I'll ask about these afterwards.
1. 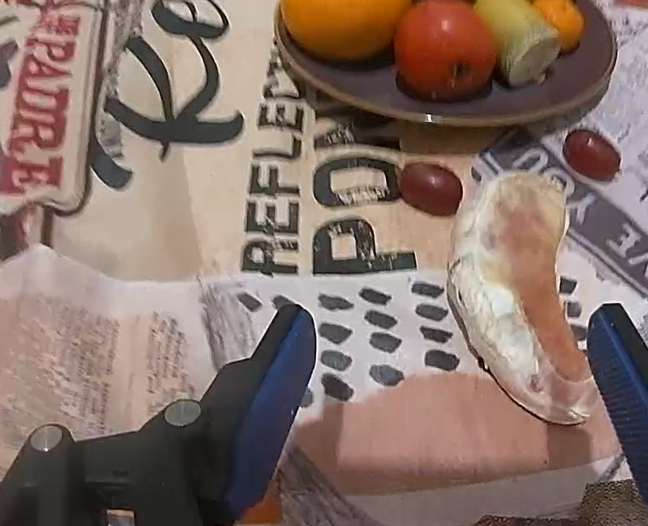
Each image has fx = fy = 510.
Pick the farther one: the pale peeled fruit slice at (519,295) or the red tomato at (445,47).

The red tomato.

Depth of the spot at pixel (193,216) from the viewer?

22.0 centimeters.

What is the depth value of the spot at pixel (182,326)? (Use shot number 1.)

19.9 centimeters.

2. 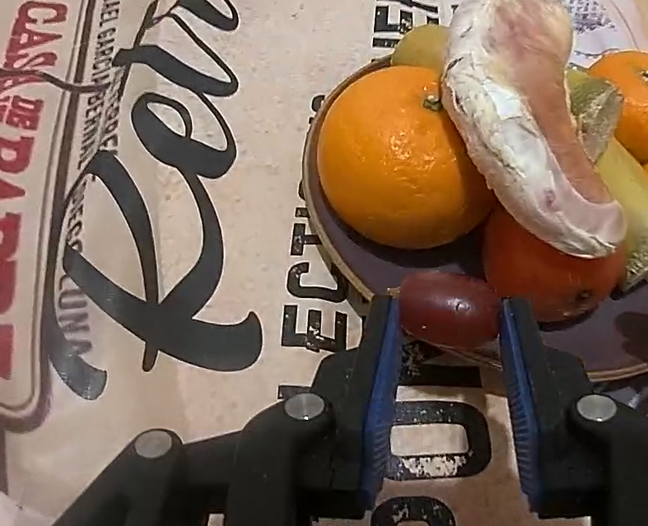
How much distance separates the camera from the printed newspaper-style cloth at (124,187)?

20.5 centimeters.

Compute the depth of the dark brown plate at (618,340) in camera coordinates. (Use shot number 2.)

15.2 centimeters.

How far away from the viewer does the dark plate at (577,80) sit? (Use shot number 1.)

21.8 centimeters.

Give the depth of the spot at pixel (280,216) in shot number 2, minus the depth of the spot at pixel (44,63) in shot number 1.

-6.6 centimeters.

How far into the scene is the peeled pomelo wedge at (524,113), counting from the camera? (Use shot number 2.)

12.8 centimeters.

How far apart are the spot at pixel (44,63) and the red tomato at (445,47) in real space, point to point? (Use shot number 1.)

24.4 centimeters.

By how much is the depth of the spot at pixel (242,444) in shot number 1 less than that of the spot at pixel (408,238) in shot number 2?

8.5 centimeters.

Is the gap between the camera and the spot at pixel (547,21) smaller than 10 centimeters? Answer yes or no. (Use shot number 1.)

No.

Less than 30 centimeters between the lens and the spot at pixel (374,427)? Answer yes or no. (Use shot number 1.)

Yes.

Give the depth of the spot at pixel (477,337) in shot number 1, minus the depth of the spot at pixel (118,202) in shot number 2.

-3.8 centimeters.

